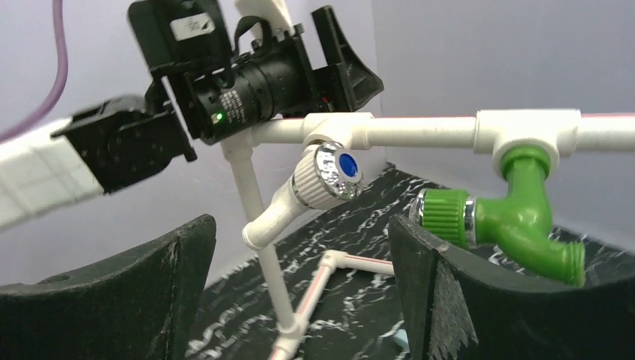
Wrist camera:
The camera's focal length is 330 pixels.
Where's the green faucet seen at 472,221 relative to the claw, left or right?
Right, that's it.
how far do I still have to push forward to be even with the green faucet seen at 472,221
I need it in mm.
12 millimeters from the fingertips.
